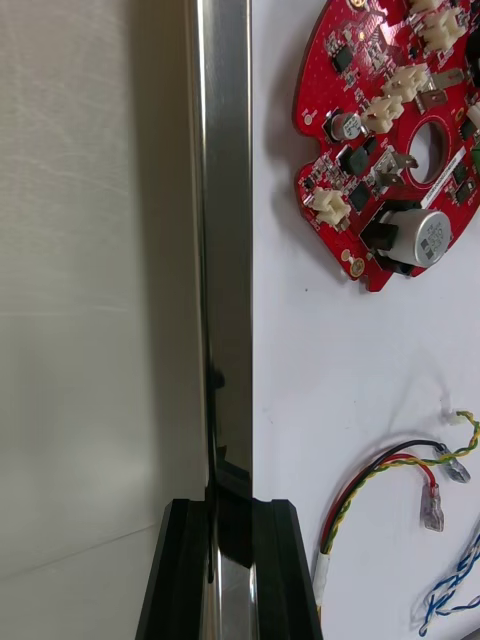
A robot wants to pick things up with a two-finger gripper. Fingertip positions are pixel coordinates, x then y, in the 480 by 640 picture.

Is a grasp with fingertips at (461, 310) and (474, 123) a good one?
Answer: No

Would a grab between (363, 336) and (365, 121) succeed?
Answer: No

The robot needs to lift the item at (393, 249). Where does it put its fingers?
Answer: [[391, 297], [410, 158]]

